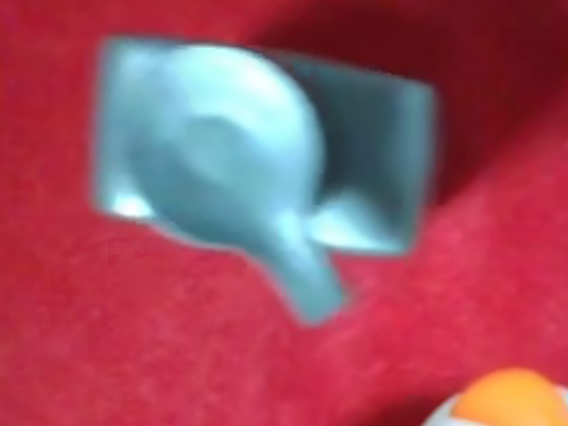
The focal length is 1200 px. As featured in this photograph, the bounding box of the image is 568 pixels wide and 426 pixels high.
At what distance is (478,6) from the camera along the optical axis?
314mm

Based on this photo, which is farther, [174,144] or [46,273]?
[46,273]

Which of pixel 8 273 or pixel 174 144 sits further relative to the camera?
pixel 8 273

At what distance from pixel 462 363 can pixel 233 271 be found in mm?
68

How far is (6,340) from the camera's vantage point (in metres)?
0.34

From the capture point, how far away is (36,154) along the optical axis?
0.33 meters

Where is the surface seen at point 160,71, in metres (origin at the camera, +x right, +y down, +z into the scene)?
(-0.021, -0.024, 0.215)

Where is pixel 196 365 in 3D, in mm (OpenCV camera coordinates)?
(-24, 43, 335)

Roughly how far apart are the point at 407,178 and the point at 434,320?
0.09 m

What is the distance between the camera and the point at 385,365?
1.081 ft

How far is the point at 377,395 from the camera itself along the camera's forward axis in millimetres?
330

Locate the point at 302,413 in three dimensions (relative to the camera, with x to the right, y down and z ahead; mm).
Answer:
(5, 56, 333)

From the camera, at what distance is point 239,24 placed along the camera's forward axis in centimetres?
31.9

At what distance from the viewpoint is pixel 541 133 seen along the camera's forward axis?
0.32m

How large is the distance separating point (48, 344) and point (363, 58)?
4.60 inches

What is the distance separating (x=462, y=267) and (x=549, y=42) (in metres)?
0.06

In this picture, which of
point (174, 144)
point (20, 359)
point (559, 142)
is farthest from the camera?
point (20, 359)

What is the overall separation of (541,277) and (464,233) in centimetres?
2.5

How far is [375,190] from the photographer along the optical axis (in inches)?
9.58

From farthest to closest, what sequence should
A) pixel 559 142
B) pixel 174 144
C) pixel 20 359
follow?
pixel 20 359
pixel 559 142
pixel 174 144

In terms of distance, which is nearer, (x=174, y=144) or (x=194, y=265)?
(x=174, y=144)

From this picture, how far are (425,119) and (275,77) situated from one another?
1.99 inches

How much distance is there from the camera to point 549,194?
320 millimetres
